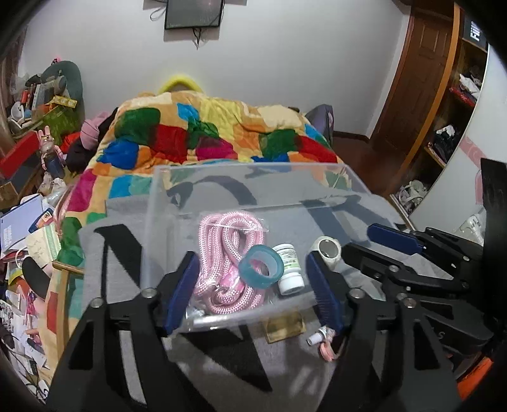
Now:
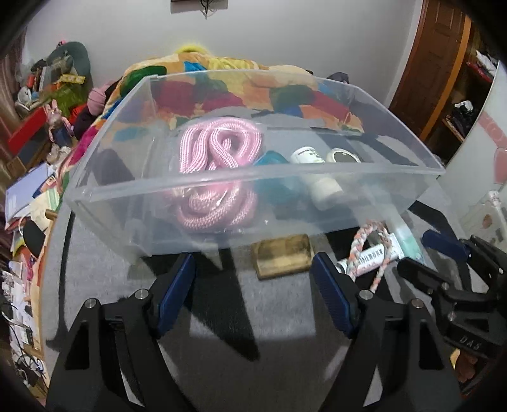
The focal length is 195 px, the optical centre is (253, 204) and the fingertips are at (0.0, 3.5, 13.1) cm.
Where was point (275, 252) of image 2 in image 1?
[278, 327]
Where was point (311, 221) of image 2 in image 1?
[303, 299]
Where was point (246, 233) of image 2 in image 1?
[258, 315]
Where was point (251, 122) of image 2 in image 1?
[254, 215]
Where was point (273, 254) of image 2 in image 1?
[277, 328]
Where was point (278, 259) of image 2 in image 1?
[281, 330]
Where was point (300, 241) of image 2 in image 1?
[295, 318]
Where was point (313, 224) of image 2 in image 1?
[305, 300]
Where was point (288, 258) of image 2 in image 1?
[288, 329]
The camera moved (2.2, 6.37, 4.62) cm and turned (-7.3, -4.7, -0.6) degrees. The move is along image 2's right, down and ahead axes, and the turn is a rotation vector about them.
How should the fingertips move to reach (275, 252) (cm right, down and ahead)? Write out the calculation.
In image 1: (278, 327)
Lens distortion: too large to triangulate
Estimated depth ≈ 12.2 cm
Right of the camera = (x − centre x) × depth ÷ focal length = (275 − 253) × 12.2 ÷ 195 = 1.4 cm
Down from the camera = (y − centre y) × depth ÷ focal length = (252 − 204) × 12.2 ÷ 195 = 3.0 cm
From the fingertips = (right, down, depth) − fingertips = (1.4, 3.0, 12.2) − (0.0, 3.5, 13.1) = (1.4, -0.5, -0.9) cm
Would the fingertips close on that exact spot? yes
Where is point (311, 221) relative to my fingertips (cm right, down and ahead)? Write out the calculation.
In image 1: (303, 299)
Lens distortion: too large to triangulate
Estimated depth ≈ 12.0 cm
Right of the camera = (x − centre x) × depth ÷ focal length = (311 − 253) × 12.0 ÷ 195 = 3.6 cm
Down from the camera = (y − centre y) × depth ÷ focal length = (221 − 204) × 12.0 ÷ 195 = 1.0 cm
From the fingertips = (right, down, depth) − fingertips = (3.6, 1.0, 12.0) − (0.0, 3.5, 13.1) = (3.6, -2.5, -1.1) cm
Would the fingertips close on that exact spot? no
